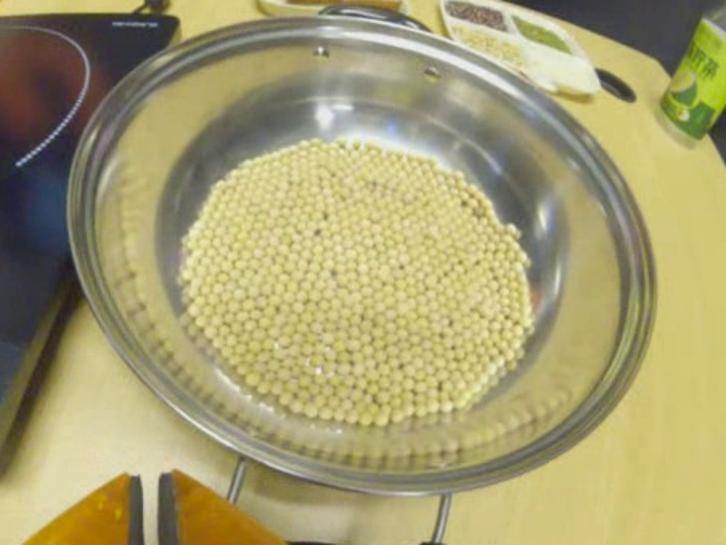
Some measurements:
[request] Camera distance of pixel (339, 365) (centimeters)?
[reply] 24.2 cm or so.
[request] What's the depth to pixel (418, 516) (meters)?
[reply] Approximately 0.222 m.
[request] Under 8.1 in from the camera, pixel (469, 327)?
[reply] No.
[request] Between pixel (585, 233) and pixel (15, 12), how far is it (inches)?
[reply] roughly 22.3 in
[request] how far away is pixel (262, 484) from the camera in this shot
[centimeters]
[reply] About 21.2 cm from the camera.
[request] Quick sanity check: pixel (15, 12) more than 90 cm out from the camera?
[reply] No.
